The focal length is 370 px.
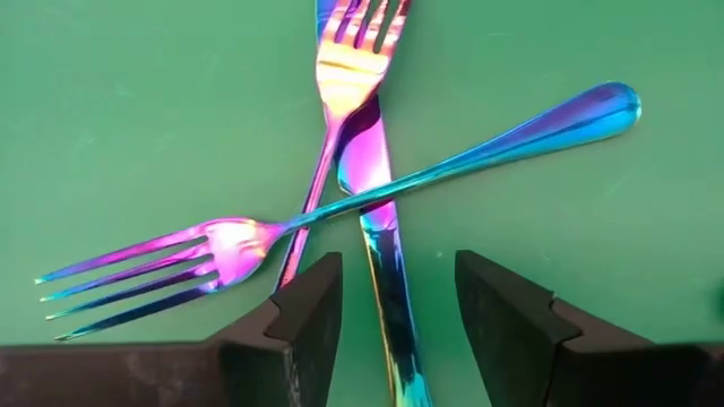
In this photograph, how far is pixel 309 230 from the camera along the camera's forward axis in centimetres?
13.6

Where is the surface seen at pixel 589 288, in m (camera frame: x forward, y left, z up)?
(0.130, -0.080, -0.029)

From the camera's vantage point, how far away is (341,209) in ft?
0.428

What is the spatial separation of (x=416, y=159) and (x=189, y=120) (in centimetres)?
9.1

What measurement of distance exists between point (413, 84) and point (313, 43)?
0.043 meters

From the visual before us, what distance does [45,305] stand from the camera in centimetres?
14.1

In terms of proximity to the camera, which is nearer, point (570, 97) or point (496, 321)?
point (496, 321)

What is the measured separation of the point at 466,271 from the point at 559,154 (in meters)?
0.071

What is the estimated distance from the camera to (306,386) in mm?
68

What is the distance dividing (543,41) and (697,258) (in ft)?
0.313

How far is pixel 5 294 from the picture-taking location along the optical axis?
14.2 centimetres

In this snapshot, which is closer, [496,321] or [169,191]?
[496,321]

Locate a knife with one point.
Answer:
(379,215)

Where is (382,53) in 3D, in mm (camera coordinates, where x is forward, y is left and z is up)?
(130, -6, 55)

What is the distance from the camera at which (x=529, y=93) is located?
0.136 meters

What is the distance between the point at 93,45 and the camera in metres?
0.149

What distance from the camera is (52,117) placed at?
147 mm
